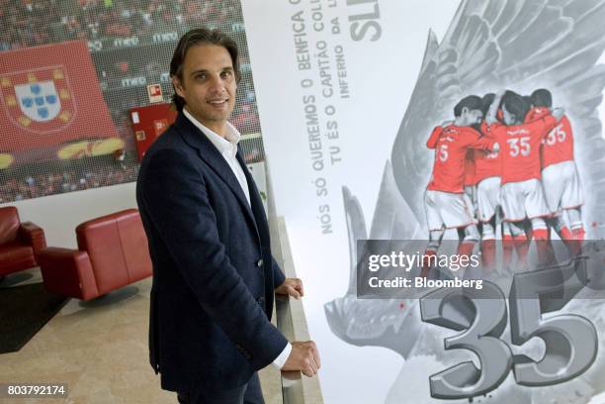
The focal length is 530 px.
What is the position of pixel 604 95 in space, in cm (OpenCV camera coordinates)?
(466, -164, 824)

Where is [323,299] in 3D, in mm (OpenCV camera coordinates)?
(307, 1404, 7703)

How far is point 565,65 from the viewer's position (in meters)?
7.95

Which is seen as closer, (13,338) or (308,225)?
(13,338)

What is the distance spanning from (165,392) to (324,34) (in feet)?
15.3

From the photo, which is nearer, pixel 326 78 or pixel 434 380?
pixel 326 78

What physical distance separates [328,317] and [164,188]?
6885 millimetres

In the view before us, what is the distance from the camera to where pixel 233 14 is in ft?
21.0

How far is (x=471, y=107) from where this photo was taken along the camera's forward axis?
7.75m

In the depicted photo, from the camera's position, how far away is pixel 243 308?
4.52 feet

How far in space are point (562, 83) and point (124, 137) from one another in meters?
6.36

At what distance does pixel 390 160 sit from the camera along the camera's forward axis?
718 cm

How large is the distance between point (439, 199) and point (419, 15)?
2621mm

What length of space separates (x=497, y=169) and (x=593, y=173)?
1692 mm

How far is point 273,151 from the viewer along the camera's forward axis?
22.1ft

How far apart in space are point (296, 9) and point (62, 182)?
140 inches

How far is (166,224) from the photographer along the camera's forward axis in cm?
135

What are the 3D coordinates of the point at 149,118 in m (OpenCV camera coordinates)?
(-1.85, -1.01, 6.46)

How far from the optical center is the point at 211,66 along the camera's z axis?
5.33ft

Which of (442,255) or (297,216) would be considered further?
(442,255)

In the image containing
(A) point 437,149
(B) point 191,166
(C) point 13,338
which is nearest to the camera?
(B) point 191,166

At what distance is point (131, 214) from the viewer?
17.3 feet

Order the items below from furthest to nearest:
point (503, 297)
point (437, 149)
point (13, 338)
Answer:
point (503, 297), point (437, 149), point (13, 338)
